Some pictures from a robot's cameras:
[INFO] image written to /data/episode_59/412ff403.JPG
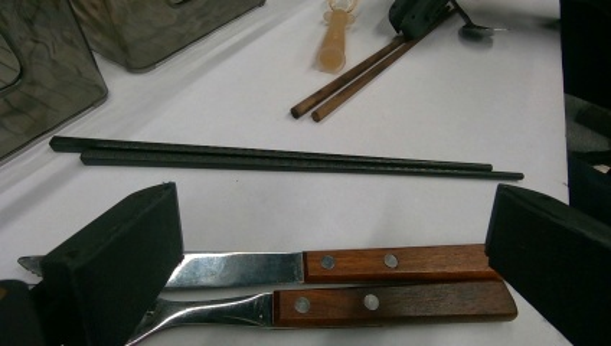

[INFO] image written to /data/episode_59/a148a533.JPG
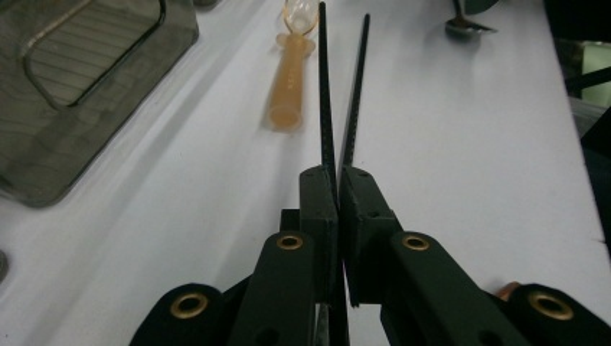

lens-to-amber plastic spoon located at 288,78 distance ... 0.187 meters
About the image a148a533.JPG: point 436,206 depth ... 0.164 meters
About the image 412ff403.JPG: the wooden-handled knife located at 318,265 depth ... 0.126 meters
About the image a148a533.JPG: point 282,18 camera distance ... 0.242 meters
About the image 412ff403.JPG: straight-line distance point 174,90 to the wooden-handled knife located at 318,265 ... 0.143 meters
